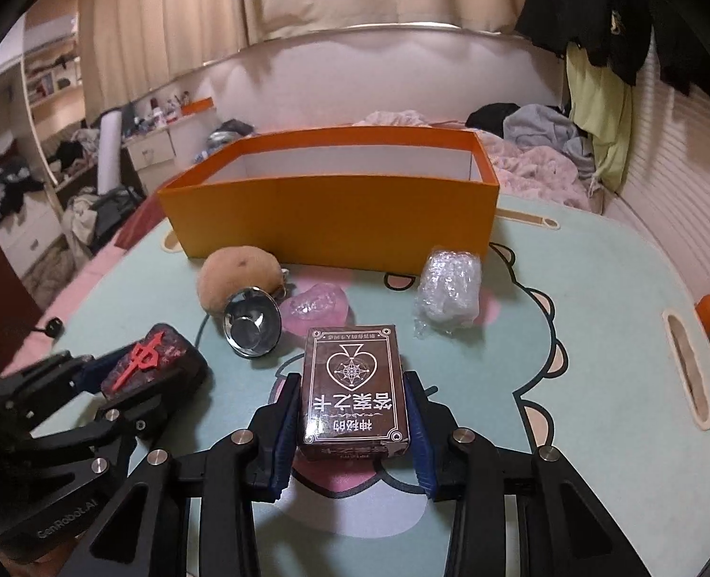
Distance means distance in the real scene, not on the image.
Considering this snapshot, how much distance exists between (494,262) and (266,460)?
0.599 ft

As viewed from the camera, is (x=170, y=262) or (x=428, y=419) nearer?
(x=428, y=419)

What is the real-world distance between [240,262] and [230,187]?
2.01 inches

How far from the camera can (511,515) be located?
0.076 m

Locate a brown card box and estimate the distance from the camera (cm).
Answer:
(352, 395), 10.1 cm

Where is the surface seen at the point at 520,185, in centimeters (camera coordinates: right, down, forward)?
(42.6, -27.1, 63.3)

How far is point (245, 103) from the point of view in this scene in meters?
1.332

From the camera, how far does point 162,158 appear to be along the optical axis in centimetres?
119.0

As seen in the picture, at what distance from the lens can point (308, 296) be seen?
15.8 centimetres

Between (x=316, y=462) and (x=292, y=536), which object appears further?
(x=316, y=462)

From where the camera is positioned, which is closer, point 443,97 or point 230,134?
point 443,97

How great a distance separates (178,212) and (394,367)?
196mm

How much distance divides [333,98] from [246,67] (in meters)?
0.544

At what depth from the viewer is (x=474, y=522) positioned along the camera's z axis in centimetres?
4.2

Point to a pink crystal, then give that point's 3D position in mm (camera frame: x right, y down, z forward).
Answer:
(314, 308), at (-21, 10, 152)

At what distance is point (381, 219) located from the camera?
0.513 ft

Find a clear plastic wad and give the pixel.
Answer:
[447, 286]

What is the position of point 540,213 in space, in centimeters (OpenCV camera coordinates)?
(18.0, -7.5, 23.6)

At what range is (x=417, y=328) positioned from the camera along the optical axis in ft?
0.496

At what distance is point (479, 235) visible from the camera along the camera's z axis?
0.149m
